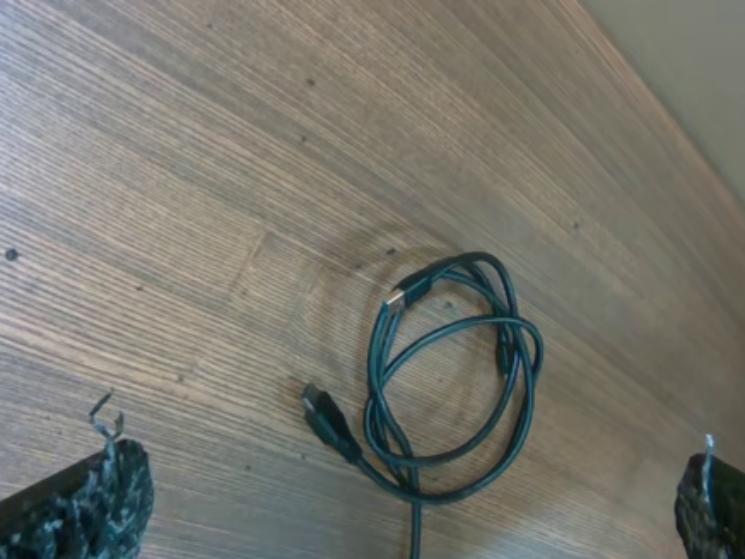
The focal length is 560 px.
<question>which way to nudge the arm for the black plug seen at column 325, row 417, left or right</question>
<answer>The black plug seen at column 325, row 417? left.</answer>
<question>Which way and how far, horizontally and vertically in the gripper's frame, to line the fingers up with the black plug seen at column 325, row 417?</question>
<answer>It's 5.4 centimetres left and 13.1 centimetres down in the gripper's frame.</answer>
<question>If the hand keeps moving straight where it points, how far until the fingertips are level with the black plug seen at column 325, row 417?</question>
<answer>17.0 centimetres in the pointing direction.</answer>
